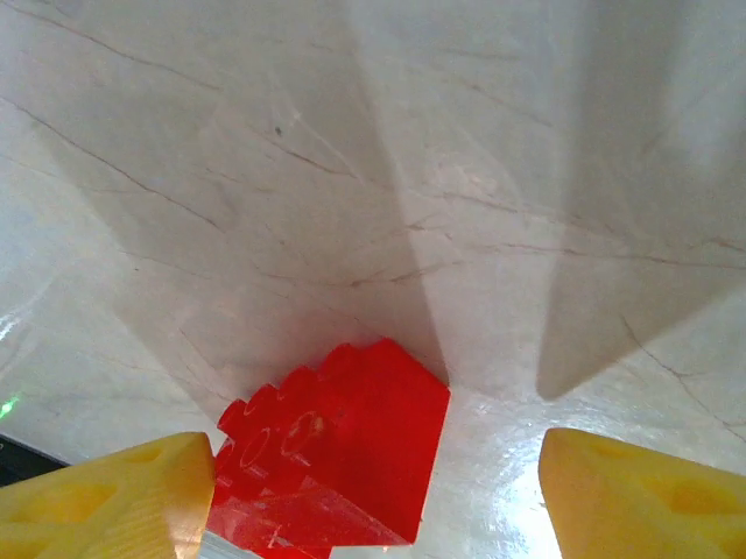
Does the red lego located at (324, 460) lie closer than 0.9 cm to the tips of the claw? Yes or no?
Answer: No.
